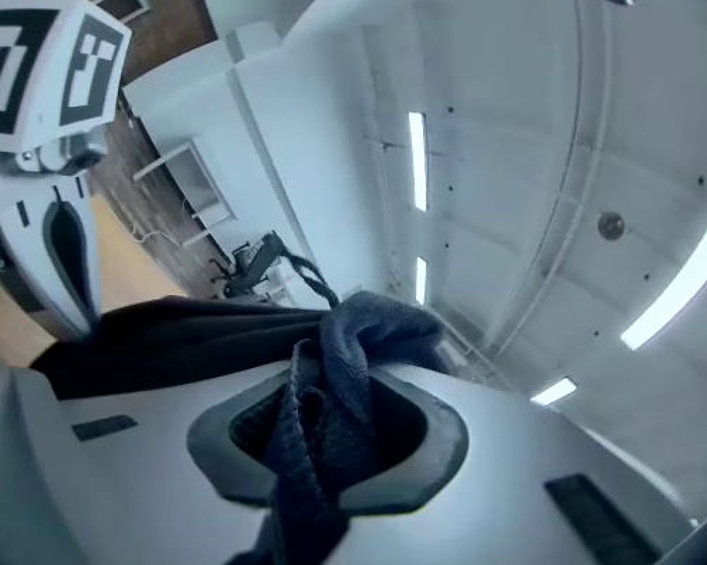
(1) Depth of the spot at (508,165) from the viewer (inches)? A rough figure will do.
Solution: Roughly 73 inches.
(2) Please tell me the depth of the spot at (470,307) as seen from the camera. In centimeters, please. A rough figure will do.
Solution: Maybe 383 centimeters.
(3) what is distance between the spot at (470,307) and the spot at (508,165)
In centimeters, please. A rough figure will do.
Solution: I get 265 centimeters.
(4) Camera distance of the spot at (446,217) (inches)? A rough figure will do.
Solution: That's 123 inches.
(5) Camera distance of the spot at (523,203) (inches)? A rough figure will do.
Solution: It's about 78 inches away.
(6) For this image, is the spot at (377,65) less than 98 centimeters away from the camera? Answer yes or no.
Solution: No.
